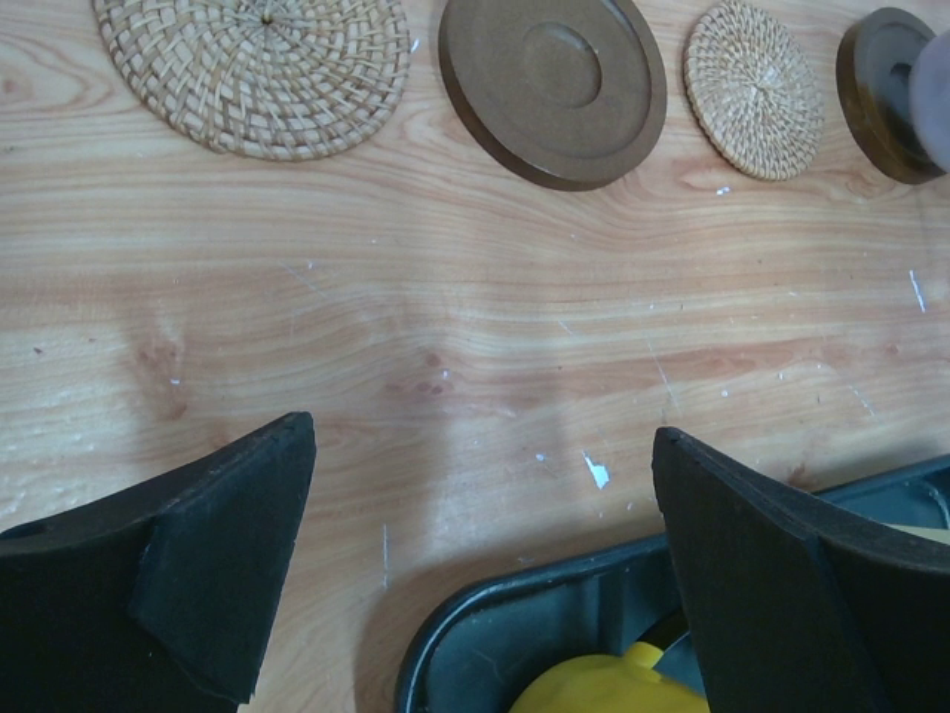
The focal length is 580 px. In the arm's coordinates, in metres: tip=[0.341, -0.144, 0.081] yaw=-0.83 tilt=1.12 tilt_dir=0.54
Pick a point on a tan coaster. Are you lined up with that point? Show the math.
Tan coaster: at (267, 67)
Where the gripper would land if lowered vertically: (410, 446)
Error right in the picture ≈ -0.063 m
Error up in the picture ≈ 0.130 m
Picture right, in the arm's axes = (cos(yaw), sin(yaw)) = (cos(-0.83), sin(-0.83)) = (0.675, -0.738)
Picture up, in the arm's axes = (-sin(yaw), cos(yaw)) = (0.738, 0.675)
Move = error right * picture right + error up * picture up = -0.063 * (0.675, -0.738) + 0.130 * (0.738, 0.675) = (0.053, 0.134) m
New position = tip + move = (0.341, -0.144) + (0.053, 0.134) = (0.394, -0.010) m
Length of the move = sqrt(0.053^2 + 0.134^2) = 0.144 m
Lined up (within 0.02 m)? 0.144 >= 0.02, so no
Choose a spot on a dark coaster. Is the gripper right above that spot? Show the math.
Dark coaster: at (554, 83)
Where the gripper would land if lowered vertically: (410, 446)
Error right in the picture ≈ 0.052 m
Error up in the picture ≈ 0.159 m
Picture right, in the arm's axes = (cos(yaw), sin(yaw)) = (cos(-0.83), sin(-0.83)) = (0.675, -0.738)
Picture up, in the arm's axes = (-sin(yaw), cos(yaw)) = (0.738, 0.675)
Move = error right * picture right + error up * picture up = 0.052 * (0.675, -0.738) + 0.159 * (0.738, 0.675) = (0.152, 0.069) m
New position = tip + move = (0.341, -0.144) + (0.152, 0.069) = (0.493, -0.075) m
Length of the move = sqrt(0.152^2 + 0.069^2) = 0.167 m
Lined up (within 0.02 m)? 0.167 >= 0.02, so no
